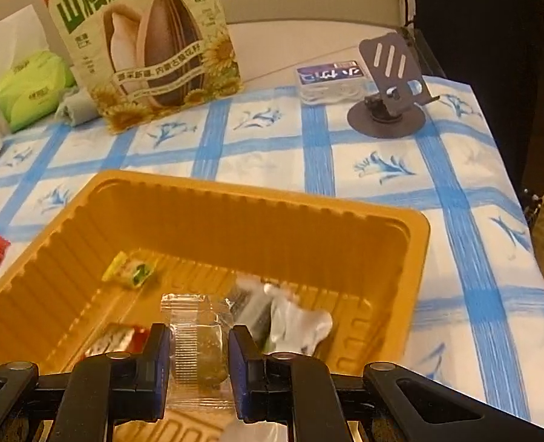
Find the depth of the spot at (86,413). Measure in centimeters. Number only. 6.7
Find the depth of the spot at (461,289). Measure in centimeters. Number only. 31.0
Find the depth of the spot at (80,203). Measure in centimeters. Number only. 34.8
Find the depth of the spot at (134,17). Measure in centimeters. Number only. 47.4
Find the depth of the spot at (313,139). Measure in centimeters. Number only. 47.8
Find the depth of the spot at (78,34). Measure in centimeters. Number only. 45.7
